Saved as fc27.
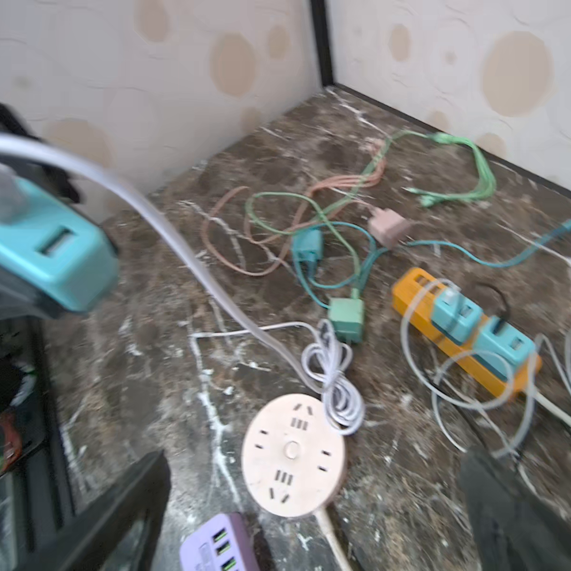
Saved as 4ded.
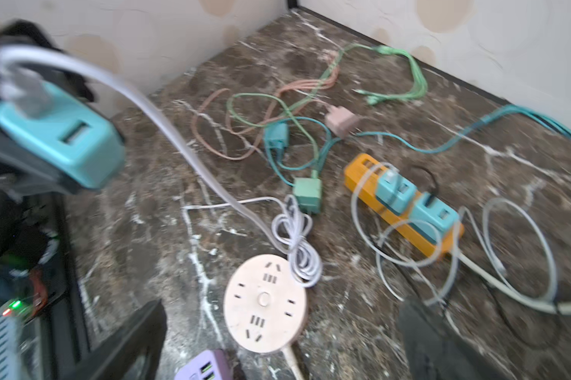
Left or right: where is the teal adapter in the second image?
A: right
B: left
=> B: left
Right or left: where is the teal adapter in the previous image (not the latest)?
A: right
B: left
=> B: left
